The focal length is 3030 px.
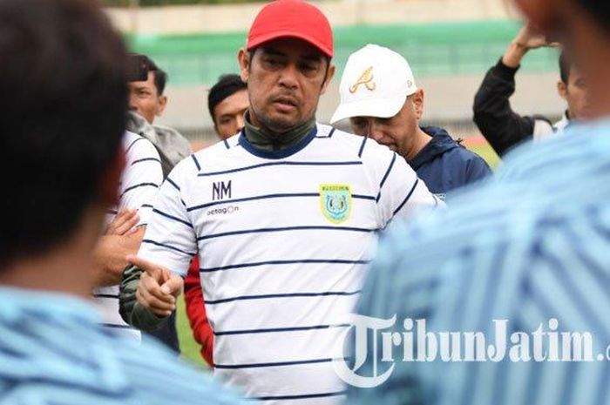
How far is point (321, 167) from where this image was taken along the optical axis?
9937 mm

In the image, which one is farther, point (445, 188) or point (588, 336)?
point (445, 188)

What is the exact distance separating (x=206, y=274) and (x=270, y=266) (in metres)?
0.41

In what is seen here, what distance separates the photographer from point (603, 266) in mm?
3070

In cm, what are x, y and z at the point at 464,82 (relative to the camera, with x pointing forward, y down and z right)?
(7912, -314, 416)

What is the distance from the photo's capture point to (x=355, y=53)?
43.5 ft

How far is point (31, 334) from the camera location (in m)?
3.13

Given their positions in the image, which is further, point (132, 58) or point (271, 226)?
point (271, 226)

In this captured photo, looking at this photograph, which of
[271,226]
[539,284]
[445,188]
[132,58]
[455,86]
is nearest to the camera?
[539,284]

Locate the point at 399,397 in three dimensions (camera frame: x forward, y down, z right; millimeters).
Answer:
(3268, 211, 102)

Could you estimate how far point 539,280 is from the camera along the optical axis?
10.1ft

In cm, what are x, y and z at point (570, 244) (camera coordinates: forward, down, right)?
(308, 4, 27)

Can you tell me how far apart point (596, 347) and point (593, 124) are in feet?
0.77

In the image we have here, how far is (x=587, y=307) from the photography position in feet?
10.1

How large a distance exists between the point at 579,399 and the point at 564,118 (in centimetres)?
1220

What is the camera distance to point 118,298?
1093 cm

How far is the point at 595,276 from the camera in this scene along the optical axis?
3074mm

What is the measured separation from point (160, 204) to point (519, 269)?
7.09 meters

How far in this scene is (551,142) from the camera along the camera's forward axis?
129 inches

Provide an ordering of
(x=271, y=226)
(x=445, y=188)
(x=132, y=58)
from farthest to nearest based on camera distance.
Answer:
(x=445, y=188) > (x=271, y=226) > (x=132, y=58)

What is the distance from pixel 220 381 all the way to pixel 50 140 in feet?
21.9

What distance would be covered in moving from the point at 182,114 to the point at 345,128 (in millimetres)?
20684

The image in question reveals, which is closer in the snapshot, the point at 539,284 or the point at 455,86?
the point at 539,284
